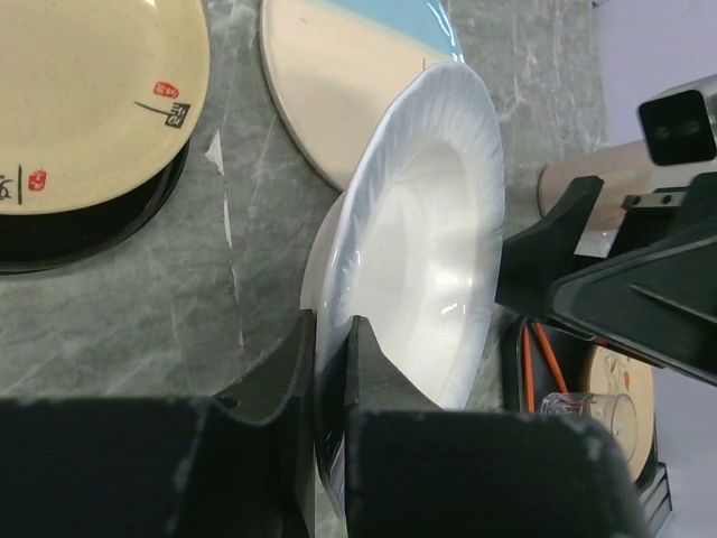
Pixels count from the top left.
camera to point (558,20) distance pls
Approximately 55.5 cm.
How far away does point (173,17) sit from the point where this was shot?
Approximately 19.8 cm.
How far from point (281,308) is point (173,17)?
Approximately 15.9 cm.
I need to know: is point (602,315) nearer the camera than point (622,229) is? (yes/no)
Yes.
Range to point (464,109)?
Approximately 17.4 cm.
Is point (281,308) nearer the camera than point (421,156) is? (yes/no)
No.
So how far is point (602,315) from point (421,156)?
Approximately 9.4 cm.
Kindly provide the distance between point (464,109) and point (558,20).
Approximately 50.6 cm.
